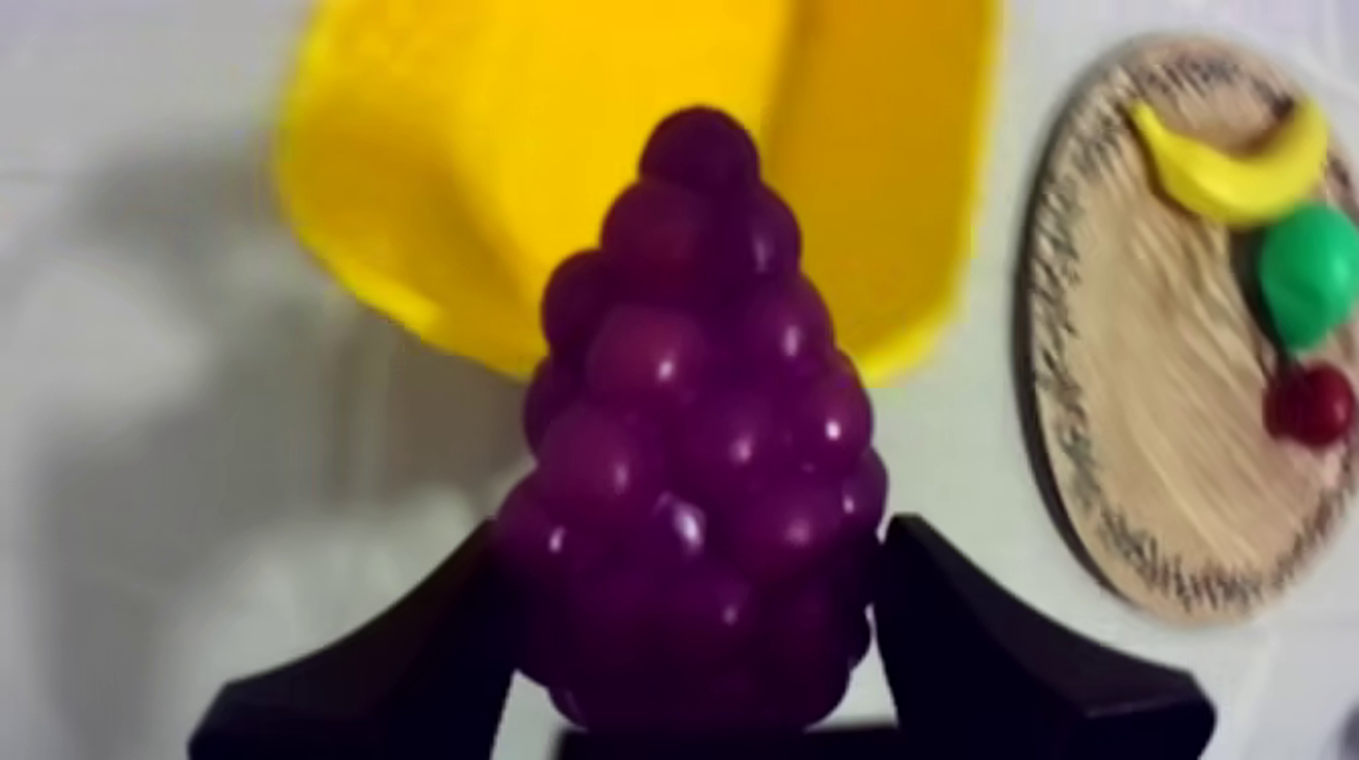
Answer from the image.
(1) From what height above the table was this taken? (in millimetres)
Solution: 311 mm
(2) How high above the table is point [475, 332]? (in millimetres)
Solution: 112 mm
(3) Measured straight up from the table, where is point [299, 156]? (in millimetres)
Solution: 112 mm
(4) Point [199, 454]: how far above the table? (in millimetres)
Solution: 0 mm
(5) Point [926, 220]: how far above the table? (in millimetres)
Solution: 94 mm
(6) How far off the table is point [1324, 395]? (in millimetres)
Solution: 41 mm
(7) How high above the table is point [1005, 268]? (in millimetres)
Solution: 0 mm
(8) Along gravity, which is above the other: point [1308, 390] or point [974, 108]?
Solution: point [974, 108]
